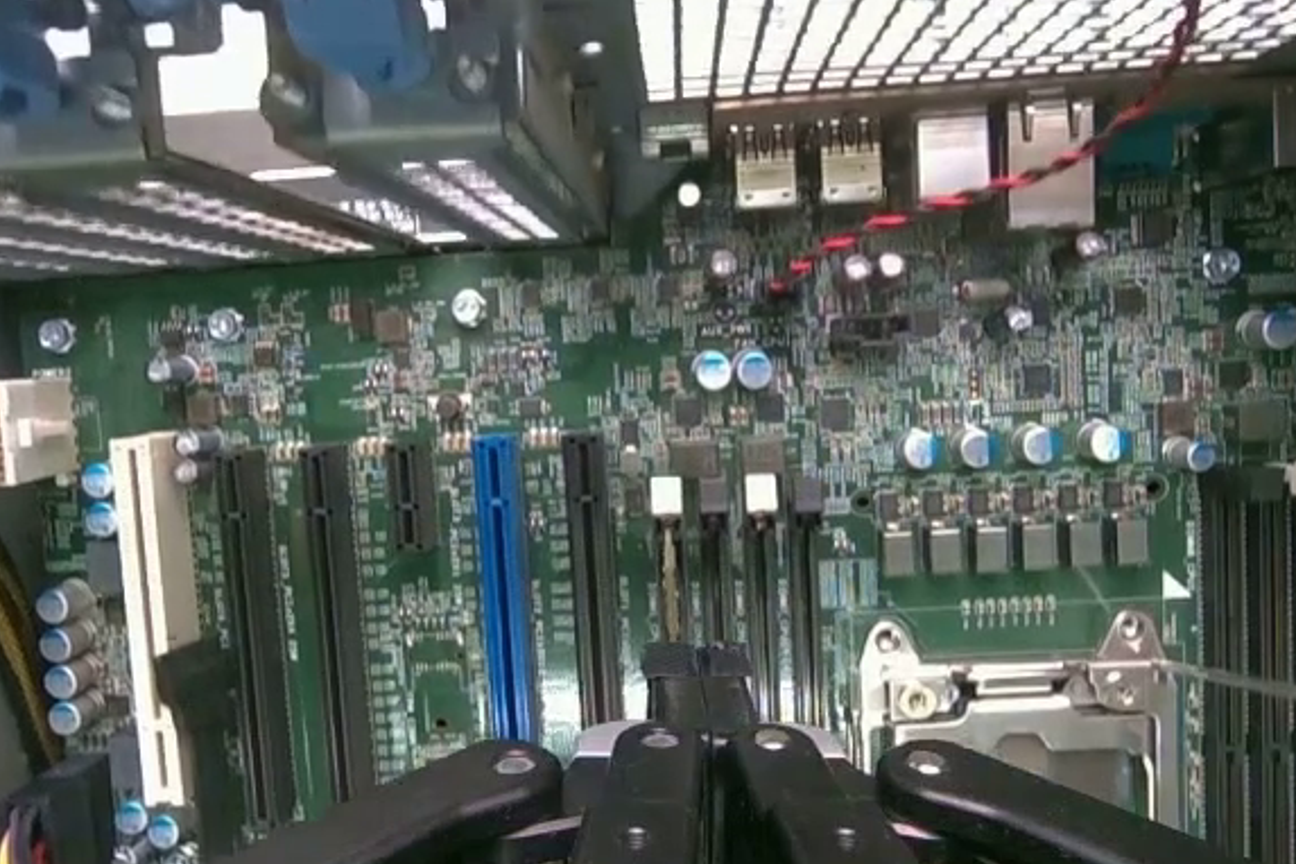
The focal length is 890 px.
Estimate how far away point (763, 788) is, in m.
0.097
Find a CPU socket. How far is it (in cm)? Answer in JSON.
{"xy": [1021, 695], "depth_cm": 20.4}
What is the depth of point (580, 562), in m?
0.203
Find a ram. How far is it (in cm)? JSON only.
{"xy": [672, 580], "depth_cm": 20.7}
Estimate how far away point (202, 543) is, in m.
0.215
